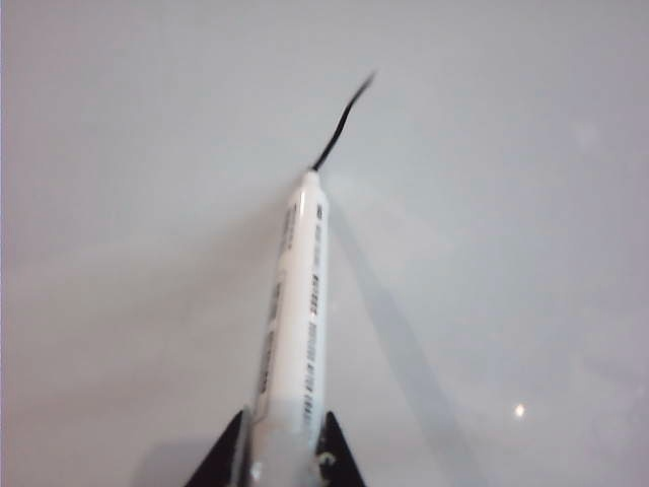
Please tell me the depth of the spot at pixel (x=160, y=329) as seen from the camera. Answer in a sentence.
It's about 0.221 m away.
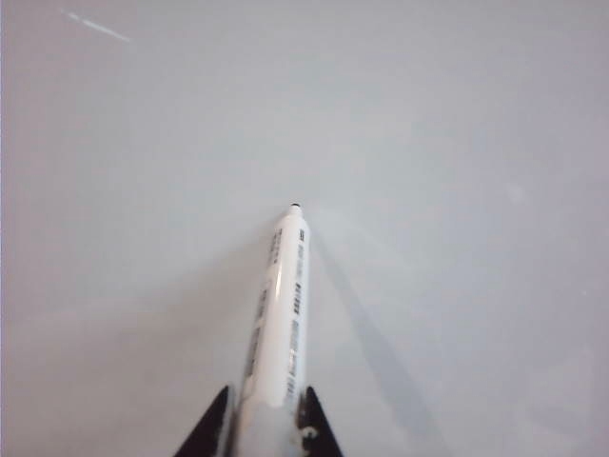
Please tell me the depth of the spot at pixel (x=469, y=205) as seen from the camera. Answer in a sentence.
It's about 0.169 m away.
